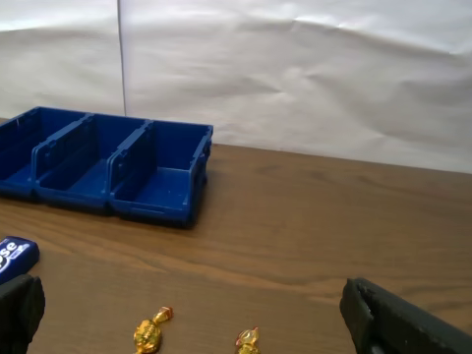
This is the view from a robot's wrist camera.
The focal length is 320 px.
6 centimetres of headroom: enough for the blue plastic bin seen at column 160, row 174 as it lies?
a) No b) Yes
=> a) No
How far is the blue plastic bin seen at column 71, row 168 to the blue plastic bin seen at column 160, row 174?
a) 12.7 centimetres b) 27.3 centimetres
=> a) 12.7 centimetres
